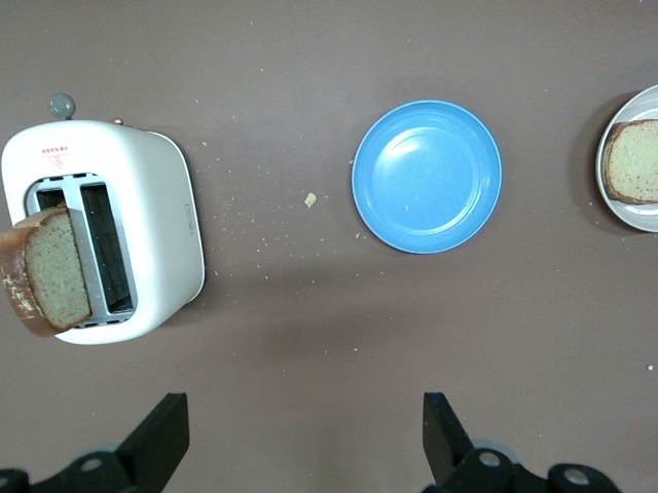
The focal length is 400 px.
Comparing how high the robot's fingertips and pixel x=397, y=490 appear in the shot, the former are higher.
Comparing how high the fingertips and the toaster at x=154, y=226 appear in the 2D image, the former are lower.
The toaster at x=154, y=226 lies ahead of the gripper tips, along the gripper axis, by 24 cm.
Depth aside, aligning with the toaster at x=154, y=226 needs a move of 17 cm left and 7 cm up.
